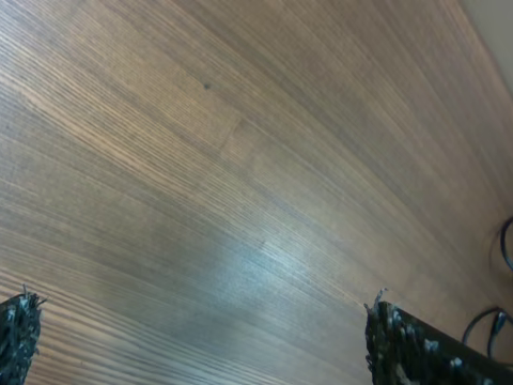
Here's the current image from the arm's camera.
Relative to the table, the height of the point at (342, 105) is 0.0 cm.
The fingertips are 22.3 cm off the table.
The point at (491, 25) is 1.6 cm above the table.
